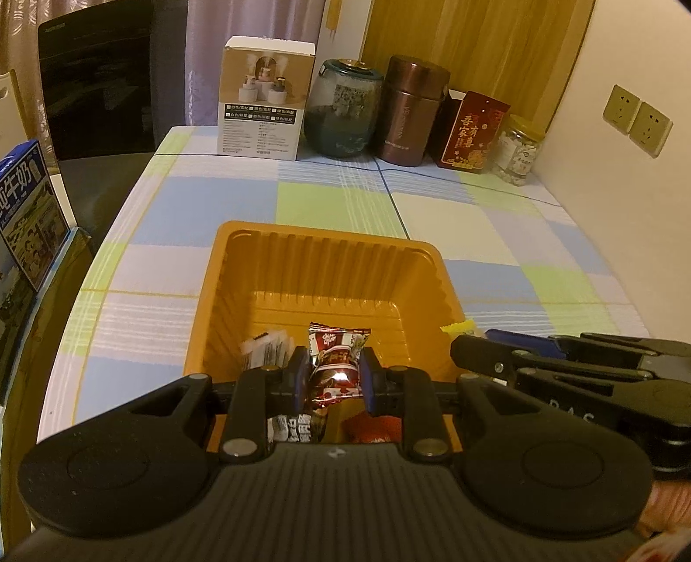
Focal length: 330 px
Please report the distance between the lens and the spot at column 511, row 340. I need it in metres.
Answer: 0.170 meters
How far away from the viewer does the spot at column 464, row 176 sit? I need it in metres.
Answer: 0.601 meters
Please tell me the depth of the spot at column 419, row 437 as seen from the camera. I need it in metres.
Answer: 0.065 meters
